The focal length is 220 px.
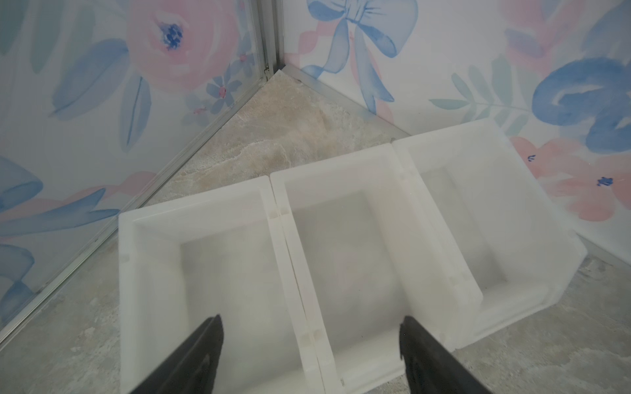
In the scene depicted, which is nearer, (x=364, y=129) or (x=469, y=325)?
(x=469, y=325)

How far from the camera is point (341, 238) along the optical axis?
0.262m

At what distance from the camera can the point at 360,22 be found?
0.898ft

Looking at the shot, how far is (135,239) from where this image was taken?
17.3 cm

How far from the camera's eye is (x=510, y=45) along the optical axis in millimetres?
212

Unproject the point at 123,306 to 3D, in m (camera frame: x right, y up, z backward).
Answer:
(-0.130, -0.068, -0.153)

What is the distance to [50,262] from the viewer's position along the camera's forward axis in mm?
255

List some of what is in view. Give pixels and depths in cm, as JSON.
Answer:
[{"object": "table", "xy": [273, 136], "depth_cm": 30.5}, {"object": "containers", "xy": [279, 204], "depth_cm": 18.6}]

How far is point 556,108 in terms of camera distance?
224 millimetres

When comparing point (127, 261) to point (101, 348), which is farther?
point (101, 348)

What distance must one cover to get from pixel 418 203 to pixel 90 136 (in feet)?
1.087

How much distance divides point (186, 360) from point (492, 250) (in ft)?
1.078

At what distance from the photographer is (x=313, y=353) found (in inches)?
5.89

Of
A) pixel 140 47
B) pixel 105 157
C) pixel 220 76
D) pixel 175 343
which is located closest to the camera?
pixel 175 343

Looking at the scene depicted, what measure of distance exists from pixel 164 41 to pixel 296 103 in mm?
166

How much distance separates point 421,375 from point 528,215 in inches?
9.05

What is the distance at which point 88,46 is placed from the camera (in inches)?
7.60

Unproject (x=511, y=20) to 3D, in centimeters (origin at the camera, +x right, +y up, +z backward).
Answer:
(18.2, 15.4, -20.1)
